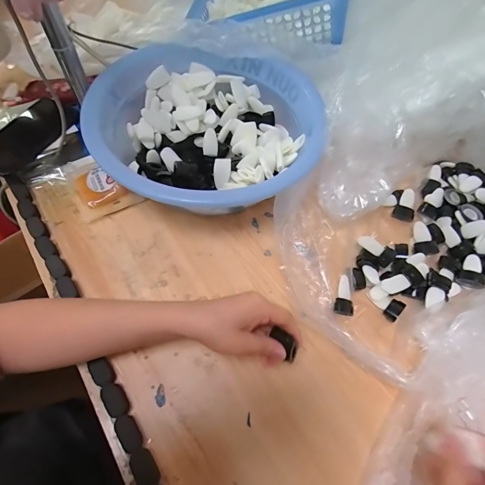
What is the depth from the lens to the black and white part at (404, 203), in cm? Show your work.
Edges: (407, 188), (407, 222)
Physical span across the view ≈ 5.4 cm
Apparent span = 222 − 188 = 34 px
Focal length ≈ 300 px
Depth = focal length × physical span / apparent span = 300 × 5.4 / 34 = 47.6 cm
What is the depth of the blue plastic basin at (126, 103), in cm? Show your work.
Edges: (81, 112), (324, 149)
Physical span across the view ≈ 38.1 cm
Apparent span = √((324 − 81)² + (149 − 112)²) = 246 px
Depth = focal length × physical span / apparent span = 300 × 38.1 / 246 = 46.5 cm
